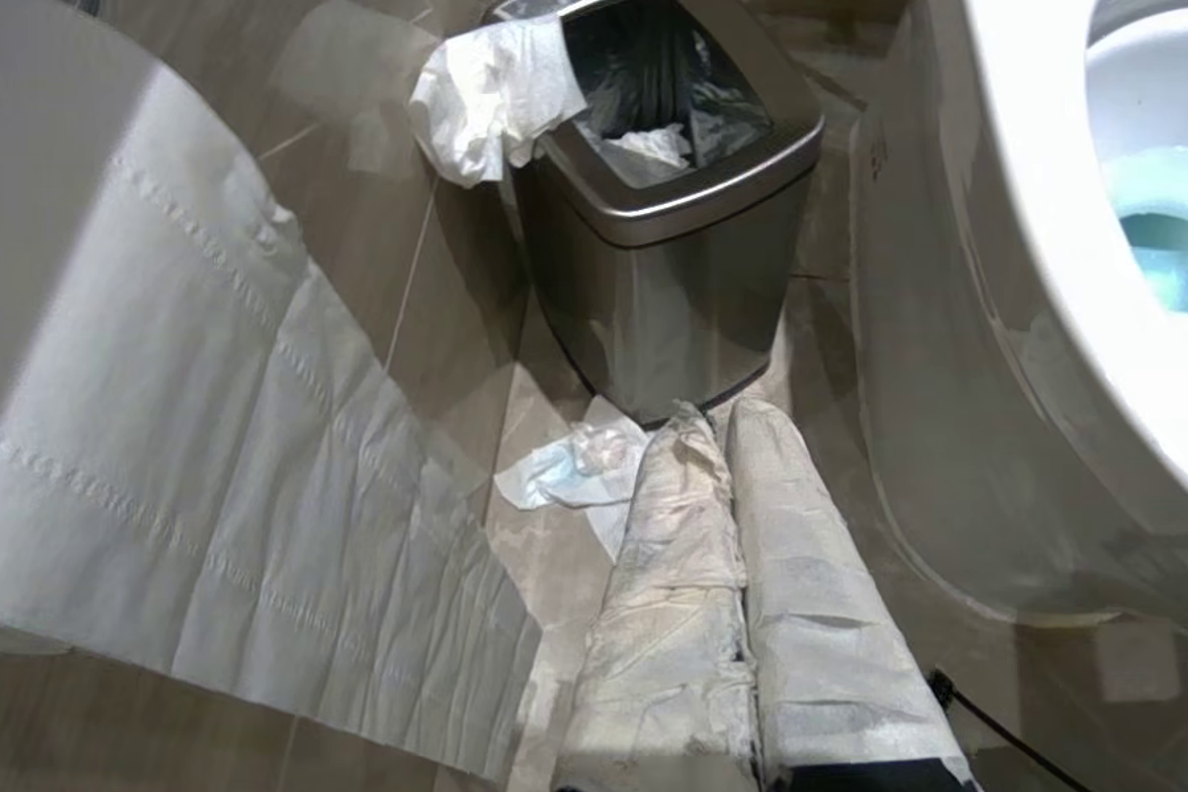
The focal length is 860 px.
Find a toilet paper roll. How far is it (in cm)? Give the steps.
Position in the image: (118, 472)
Opposite edges: (95, 650), (237, 140)
Size in the image = √((237 − 95)² + (650 − 140)²) = 529 px
True size ≈ 10.0 cm
Depth = focal length × true size / size in the image = 860 × 10.0 / 529 = 16.3 cm
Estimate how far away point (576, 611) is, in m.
0.745
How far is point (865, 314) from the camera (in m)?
0.806
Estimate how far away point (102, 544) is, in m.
0.146
